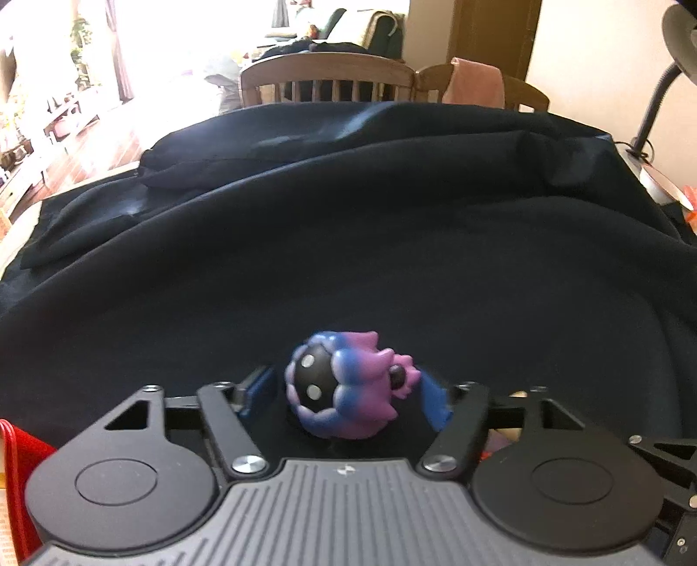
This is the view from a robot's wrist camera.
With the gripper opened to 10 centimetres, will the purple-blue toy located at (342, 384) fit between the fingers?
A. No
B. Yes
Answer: B.
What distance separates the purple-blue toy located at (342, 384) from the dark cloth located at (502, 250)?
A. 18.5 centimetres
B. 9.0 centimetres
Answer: A.
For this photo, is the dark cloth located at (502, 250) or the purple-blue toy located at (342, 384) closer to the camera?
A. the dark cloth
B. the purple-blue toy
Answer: B.
